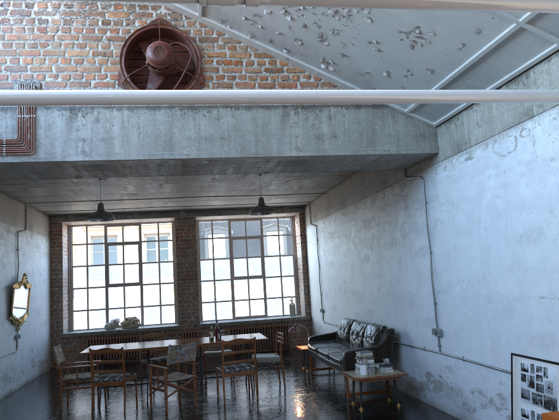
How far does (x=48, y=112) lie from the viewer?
21.1 ft

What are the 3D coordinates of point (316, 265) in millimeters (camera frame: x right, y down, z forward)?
(966, 1439, 14192)

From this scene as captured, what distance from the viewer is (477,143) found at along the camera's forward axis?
20.6 feet

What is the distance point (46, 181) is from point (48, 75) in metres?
3.74

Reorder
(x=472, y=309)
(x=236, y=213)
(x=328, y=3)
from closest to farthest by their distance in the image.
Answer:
(x=328, y=3) < (x=472, y=309) < (x=236, y=213)

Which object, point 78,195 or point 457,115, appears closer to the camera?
point 457,115

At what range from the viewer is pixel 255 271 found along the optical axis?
15744mm

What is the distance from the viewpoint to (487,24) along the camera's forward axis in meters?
4.94

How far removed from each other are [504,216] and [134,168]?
176 inches

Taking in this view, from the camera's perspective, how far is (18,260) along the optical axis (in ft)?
37.0

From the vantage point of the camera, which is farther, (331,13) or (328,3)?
(331,13)

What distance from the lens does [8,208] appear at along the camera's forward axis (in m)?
10.9

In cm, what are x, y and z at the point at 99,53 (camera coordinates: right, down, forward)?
(-223, -194, 675)

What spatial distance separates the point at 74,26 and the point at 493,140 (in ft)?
17.0

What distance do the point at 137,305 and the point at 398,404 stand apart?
9.18 metres

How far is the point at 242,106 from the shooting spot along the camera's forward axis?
685 cm

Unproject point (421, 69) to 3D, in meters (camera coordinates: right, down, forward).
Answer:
(1.59, -1.57, 6.08)

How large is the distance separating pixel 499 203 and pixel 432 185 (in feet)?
5.21

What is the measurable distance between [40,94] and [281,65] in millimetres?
4245

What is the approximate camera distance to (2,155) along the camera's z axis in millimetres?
6291

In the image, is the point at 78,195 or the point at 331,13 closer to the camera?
the point at 331,13

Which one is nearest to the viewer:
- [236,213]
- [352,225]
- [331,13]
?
[331,13]

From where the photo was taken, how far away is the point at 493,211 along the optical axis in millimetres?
6012
